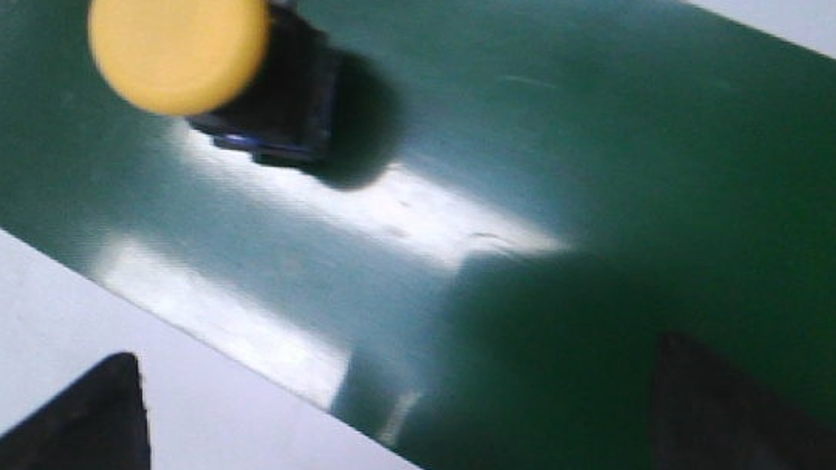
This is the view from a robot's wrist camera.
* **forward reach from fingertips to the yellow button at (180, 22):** 5 cm
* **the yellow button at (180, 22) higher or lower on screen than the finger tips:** higher
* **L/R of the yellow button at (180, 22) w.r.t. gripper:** left
